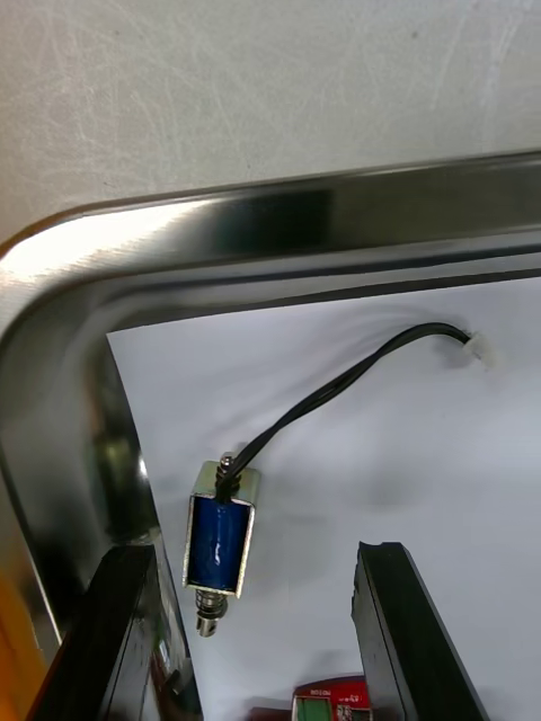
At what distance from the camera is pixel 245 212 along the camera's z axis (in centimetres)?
6.7

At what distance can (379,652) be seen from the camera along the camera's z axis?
0.079 m

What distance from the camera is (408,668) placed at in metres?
0.069

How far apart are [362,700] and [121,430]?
112mm

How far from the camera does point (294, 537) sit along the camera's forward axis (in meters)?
0.119

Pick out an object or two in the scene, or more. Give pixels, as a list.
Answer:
- curved black cable (338, 389)

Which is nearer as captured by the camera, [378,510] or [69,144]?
[69,144]

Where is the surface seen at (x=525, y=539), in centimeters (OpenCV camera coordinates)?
(7.3, 5.2, 11.9)

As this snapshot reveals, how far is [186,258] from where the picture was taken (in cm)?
6.9

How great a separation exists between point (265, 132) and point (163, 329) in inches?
1.89

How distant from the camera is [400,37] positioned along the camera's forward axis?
0.286ft

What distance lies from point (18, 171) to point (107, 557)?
0.087 m

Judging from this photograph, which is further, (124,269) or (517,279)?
(517,279)

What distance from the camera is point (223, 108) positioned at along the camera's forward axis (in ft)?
0.299

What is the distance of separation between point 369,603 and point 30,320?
8.3 cm

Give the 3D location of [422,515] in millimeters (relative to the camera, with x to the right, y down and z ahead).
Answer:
(43, 44, 117)

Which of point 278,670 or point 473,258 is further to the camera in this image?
point 278,670

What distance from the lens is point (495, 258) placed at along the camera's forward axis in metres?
0.090
